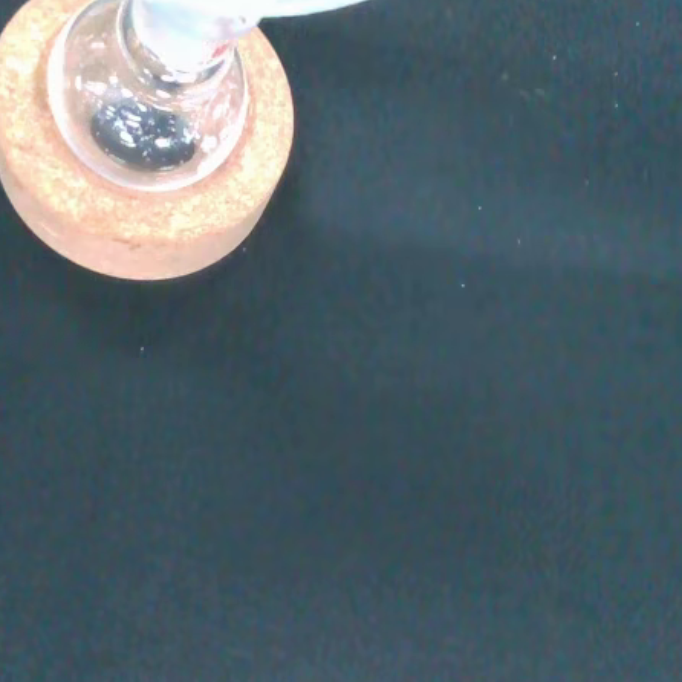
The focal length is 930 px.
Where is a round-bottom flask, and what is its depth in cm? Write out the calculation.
Pixel: (149, 86)
Opposite edges: (48, 72), (245, 115)
Apparent size = sqrt((245 - 48)**2 + (115 - 72)**2) = 202 px
True size ~ 5.0 cm
Depth = focal length * true size / apparent size = 930 * 5.0 / 202 = 23.0 cm
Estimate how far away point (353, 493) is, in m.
0.262
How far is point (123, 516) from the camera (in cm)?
24.5
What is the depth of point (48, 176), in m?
0.229
